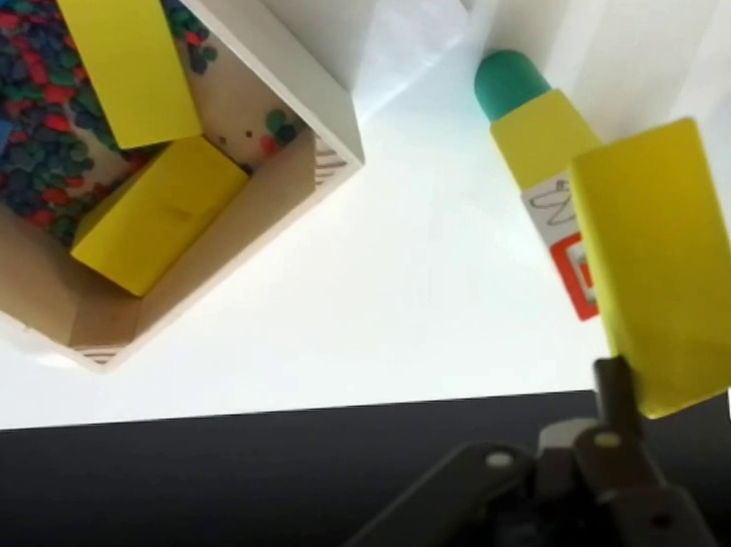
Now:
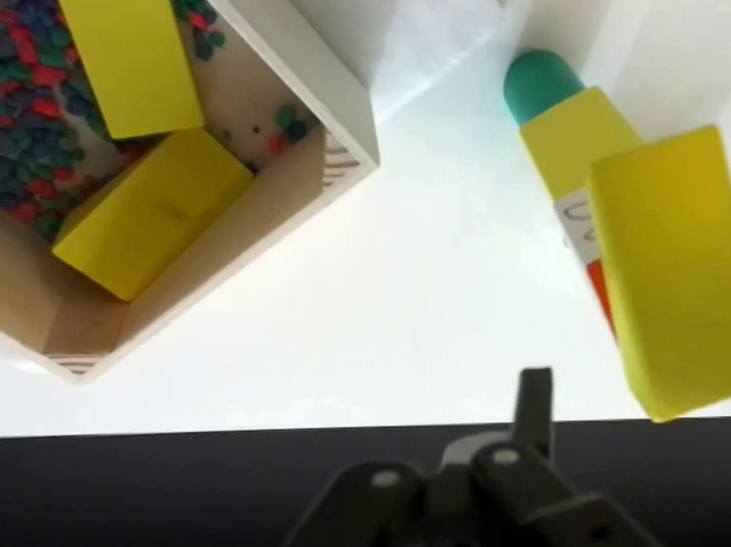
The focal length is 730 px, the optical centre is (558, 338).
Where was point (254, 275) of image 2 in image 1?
[253, 268]
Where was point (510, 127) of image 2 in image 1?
[482, 124]
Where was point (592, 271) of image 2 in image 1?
[555, 254]
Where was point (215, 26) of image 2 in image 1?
[208, 42]
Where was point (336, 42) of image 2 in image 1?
[318, 51]
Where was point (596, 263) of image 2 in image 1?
[560, 248]
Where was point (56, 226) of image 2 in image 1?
[70, 230]
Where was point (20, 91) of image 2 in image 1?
[33, 109]
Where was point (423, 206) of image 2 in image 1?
[406, 197]
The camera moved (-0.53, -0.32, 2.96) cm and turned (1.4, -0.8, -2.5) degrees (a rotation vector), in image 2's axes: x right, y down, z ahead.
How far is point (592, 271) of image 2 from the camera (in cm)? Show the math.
Match in image 1: (555, 254)
Lens distortion: small
Corrected for the turn = (555, 254) rotated by (-1.4, 0.8, 2.5) degrees = (568, 272)
Parallax in x = 568 - 592 = -24 px
Pixels from centre = 568 - 558 = 10 px
Depth = (focal length * move right - pixels from centre * move ahead) / parallax = (730 * (-0.53) - 10 * 2.96) / (-24) = (-386.9 - 29.6) / (-24) = -416.5 / (-24) = 17.4 cm
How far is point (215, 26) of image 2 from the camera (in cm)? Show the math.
Match in image 1: (208, 42)
Lens distortion: small
Corrected for the turn = (208, 42) rotated by (-1.4, 0.8, 2.5) degrees = (236, 50)
Parallax in y = 50 - 26 = 24 px
Pixels from centre = 50 - 338 = -288 px
Depth = (focal length * move down - pixels from centre * move ahead) / parallax = (730 * (-0.32) - (-288) * 2.96) / 24 = (-233.6 - (-852.48)) / 24 = 618.88 / 24 = 25.8 cm
